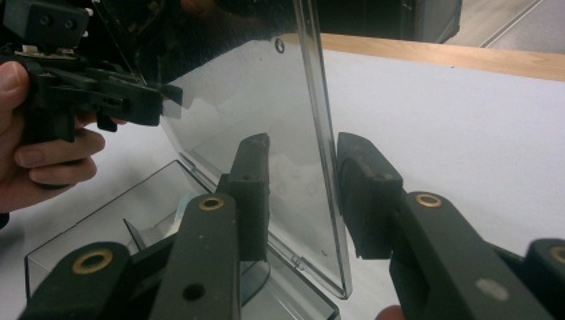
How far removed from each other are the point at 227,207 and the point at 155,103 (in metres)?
0.15

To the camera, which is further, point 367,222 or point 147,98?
point 147,98

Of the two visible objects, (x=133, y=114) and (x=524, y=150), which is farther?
(x=524, y=150)

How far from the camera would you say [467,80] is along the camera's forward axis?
30.9cm

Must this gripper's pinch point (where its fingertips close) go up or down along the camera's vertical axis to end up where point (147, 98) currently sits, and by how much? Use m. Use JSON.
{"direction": "up", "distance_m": 0.047}

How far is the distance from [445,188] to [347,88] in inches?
7.33

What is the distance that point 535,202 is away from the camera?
0.19 m

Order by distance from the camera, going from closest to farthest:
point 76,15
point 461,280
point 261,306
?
point 461,280, point 261,306, point 76,15

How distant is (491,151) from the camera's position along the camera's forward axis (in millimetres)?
229

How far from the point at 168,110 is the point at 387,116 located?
20.8 cm

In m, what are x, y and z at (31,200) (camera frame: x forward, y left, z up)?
(0.236, 0.206, -0.034)

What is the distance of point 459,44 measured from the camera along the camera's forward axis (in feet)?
5.80

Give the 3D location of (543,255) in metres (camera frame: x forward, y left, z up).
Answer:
(0.058, -0.053, -0.019)

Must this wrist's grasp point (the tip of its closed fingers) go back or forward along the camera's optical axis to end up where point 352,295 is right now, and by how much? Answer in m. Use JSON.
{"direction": "forward", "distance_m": 0.059}

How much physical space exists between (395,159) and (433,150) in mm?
33

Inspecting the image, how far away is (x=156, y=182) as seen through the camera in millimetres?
234

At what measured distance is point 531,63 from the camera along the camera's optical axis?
0.34m

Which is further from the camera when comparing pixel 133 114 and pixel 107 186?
pixel 107 186

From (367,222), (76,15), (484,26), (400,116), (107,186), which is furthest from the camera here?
(484,26)

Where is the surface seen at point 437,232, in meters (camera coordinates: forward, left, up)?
(0.061, -0.033, -0.015)

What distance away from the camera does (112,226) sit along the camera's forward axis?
22.4 centimetres

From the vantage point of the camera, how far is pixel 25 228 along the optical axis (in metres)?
0.29

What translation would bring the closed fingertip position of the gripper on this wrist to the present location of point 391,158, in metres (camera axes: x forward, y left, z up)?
(0.137, -0.085, 0.008)

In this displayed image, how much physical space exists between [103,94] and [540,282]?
0.734 ft

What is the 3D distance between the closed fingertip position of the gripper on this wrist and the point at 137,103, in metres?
0.14

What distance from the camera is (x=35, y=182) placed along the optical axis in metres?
0.23

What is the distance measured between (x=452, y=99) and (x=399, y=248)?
0.888ft
